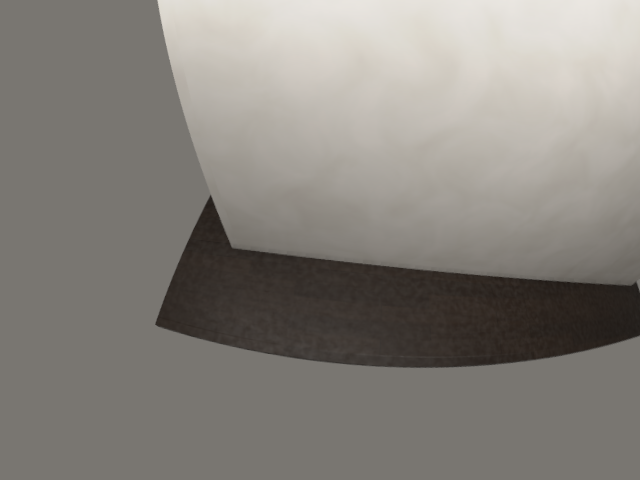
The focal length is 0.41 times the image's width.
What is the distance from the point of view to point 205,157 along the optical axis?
119.0 centimetres

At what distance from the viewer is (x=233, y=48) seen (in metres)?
0.746

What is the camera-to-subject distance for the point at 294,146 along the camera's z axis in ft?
3.610

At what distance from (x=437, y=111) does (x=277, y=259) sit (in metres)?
1.360

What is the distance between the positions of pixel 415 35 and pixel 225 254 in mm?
1725

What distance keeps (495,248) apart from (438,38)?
1.355 metres

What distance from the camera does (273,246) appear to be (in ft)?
5.804

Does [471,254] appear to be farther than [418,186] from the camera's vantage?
Yes

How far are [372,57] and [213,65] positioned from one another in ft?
1.944

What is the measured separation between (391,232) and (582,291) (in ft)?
7.351

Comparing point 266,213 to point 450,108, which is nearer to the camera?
point 450,108

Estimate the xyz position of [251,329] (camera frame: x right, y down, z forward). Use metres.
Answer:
(-0.418, 0.546, 1.512)

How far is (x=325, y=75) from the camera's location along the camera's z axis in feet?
2.693

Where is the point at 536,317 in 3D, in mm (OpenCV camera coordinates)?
(1717, 614, 1533)

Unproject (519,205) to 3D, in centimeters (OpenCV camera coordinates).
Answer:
(109.7, -19.0, 115.4)

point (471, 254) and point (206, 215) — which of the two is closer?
point (471, 254)

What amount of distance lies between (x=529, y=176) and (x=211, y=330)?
1992 mm

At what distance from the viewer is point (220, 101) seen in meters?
0.935

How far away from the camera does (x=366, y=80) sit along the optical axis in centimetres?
81.7

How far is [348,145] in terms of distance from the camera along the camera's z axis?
41.90 inches

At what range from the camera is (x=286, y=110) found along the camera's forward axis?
957mm

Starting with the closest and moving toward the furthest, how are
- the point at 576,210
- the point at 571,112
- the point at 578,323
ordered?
the point at 571,112
the point at 576,210
the point at 578,323

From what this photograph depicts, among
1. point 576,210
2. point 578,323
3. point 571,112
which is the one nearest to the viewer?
point 571,112
